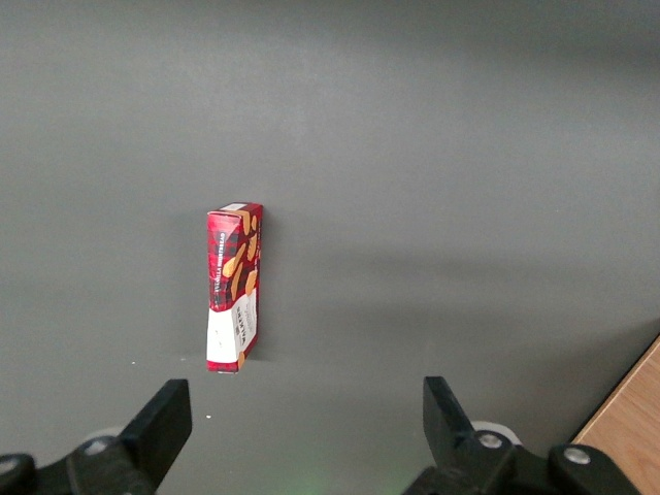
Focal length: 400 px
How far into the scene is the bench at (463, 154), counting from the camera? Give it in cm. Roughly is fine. 51
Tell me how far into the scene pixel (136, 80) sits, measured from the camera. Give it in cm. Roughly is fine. 49
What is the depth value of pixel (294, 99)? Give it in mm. 496
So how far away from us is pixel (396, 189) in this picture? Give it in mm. 523
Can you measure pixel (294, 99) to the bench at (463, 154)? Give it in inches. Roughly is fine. 9
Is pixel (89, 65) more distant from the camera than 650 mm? No
